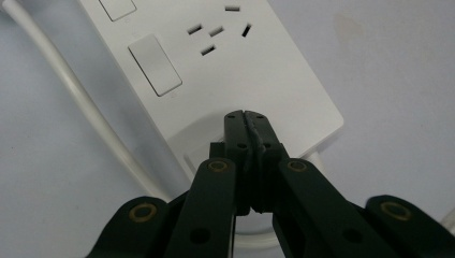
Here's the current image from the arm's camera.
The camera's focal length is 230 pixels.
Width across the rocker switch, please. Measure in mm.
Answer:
around 13 mm
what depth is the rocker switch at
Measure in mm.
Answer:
around 113 mm
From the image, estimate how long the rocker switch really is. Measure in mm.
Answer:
around 29 mm
